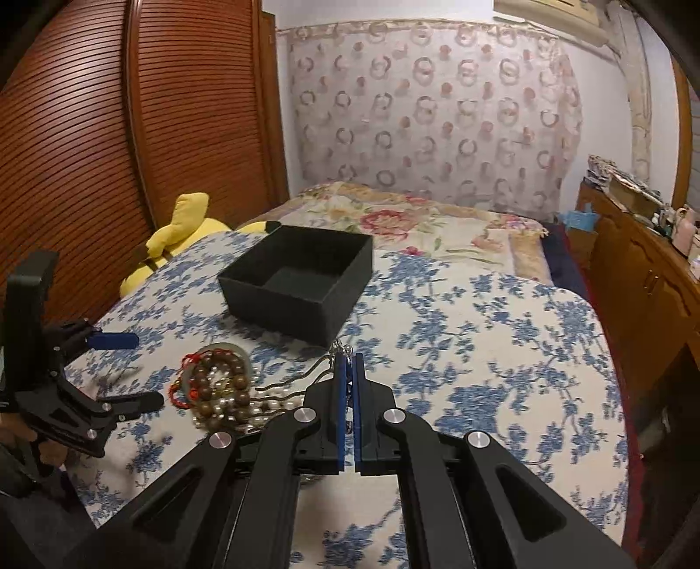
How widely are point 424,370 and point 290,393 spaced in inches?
4.59

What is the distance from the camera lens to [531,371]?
0.206 meters

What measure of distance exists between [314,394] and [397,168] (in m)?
2.162

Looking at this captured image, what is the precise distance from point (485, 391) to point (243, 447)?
0.201m

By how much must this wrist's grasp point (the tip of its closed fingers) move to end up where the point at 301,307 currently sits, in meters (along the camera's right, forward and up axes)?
(-0.041, 0.098, 0.026)

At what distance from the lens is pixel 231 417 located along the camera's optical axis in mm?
175

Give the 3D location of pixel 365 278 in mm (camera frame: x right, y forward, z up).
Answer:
(20, 312, 20)

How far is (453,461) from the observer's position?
0.207 feet

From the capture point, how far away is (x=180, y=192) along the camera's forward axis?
83.3 cm

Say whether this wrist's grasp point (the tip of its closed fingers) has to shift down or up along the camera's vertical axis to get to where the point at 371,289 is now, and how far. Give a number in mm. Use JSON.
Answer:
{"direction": "up", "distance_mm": 44}

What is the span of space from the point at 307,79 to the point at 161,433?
243.4 cm

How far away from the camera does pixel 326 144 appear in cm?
202.1

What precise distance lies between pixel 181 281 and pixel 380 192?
125.7 centimetres

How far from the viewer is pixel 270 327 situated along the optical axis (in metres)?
0.268

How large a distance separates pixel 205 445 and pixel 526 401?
0.775 ft

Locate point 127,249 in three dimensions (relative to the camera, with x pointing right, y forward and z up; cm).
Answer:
(-77.9, 70.4, 16.1)

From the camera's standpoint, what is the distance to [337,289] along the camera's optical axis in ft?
0.771

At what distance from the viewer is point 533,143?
136.8 centimetres

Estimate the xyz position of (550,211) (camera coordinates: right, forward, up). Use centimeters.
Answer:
(155.2, 157.7, 64.5)

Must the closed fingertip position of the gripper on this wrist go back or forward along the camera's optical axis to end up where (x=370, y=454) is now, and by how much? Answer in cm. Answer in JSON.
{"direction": "back", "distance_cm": 6.2}

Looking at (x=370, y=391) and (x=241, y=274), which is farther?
(x=241, y=274)

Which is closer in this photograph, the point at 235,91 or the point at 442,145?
the point at 235,91

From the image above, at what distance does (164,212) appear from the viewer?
79.0 cm

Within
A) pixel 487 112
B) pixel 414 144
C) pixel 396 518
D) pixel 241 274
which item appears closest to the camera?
pixel 396 518

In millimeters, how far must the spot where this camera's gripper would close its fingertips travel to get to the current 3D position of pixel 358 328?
141

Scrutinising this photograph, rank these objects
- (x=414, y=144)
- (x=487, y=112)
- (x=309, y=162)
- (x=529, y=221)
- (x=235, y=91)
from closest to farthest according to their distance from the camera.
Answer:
(x=235, y=91) < (x=529, y=221) < (x=487, y=112) < (x=414, y=144) < (x=309, y=162)

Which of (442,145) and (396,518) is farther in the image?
(442,145)
